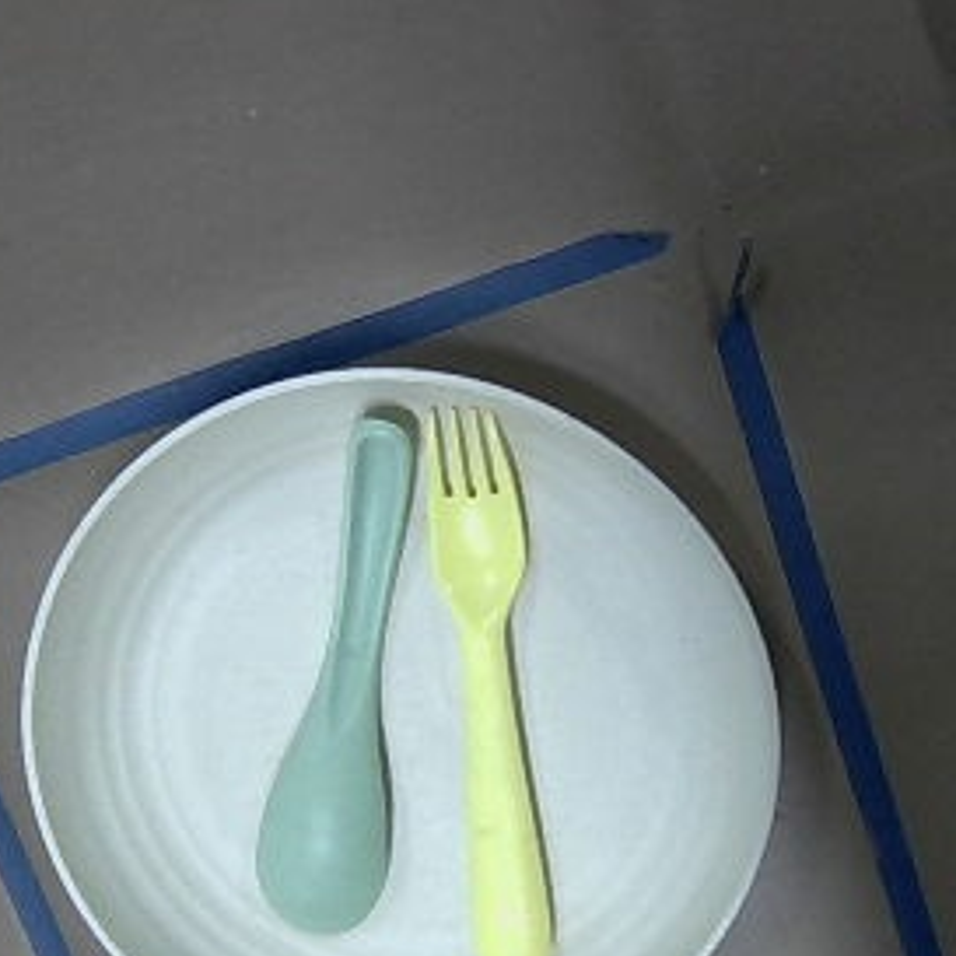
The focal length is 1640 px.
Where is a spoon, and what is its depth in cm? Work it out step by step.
Location: (327, 821)
Endpoints: (314, 929), (371, 413)
Size in pixels = √((371 - 314)² + (929 - 413)²) = 519 px
True size ≈ 14.9 cm
Depth = focal length · true size / size in pixels = 1640 · 14.9 / 519 = 47.1 cm
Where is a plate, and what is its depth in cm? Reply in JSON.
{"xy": [187, 607], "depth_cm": 45.6}
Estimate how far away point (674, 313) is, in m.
0.440
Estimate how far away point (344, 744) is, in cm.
45.5
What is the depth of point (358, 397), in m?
0.430
